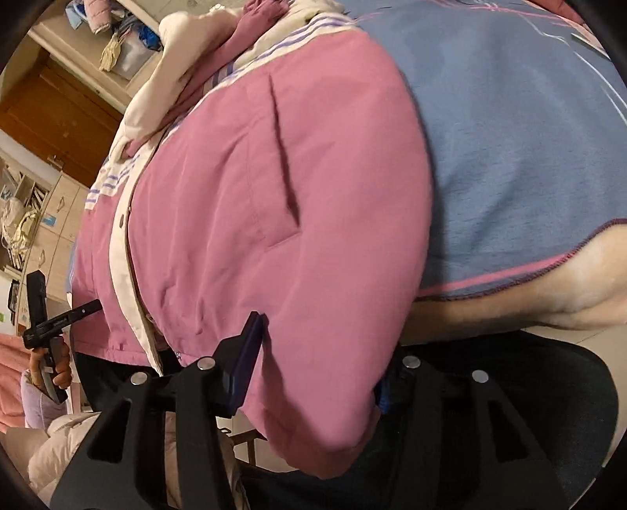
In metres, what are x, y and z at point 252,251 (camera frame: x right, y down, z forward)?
(-0.031, -0.002, 0.128)

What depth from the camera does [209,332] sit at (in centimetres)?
14.9

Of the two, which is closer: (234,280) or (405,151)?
(405,151)

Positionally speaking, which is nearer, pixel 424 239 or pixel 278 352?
pixel 424 239

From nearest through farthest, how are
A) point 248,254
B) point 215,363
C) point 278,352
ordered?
point 215,363 → point 278,352 → point 248,254

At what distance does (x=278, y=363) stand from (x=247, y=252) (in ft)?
0.201

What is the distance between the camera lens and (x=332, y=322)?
0.285 feet

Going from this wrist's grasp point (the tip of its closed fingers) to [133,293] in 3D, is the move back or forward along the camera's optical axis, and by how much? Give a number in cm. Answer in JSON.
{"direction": "forward", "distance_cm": 8.1}

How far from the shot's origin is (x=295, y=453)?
0.276 ft

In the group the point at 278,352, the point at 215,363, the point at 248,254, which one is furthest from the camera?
the point at 248,254

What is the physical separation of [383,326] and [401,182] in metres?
0.054

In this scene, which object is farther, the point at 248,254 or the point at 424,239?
the point at 248,254

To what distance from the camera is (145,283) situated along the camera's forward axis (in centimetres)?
19.8

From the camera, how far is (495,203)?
80 millimetres

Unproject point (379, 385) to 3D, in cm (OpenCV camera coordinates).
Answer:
(2.5, 4.6, 7.4)

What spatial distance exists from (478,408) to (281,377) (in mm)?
82

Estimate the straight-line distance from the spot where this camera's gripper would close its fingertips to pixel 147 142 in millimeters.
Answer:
357

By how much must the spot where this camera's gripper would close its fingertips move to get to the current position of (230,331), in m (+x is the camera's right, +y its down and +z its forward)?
(-0.049, 0.009, 0.006)

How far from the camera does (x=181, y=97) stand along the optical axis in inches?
9.04

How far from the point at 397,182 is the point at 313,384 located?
8.6 centimetres

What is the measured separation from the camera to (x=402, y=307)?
0.261 ft

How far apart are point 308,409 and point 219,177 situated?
5.73 inches

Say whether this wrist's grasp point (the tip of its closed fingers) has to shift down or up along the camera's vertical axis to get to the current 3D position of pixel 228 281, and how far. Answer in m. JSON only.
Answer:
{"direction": "up", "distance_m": 0.021}

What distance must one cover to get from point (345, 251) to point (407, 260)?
2.4cm

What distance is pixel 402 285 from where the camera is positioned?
0.080 meters

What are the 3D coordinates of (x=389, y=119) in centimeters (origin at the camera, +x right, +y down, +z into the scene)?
(3.5, -5.9, 8.9)

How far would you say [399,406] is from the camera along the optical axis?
62 mm
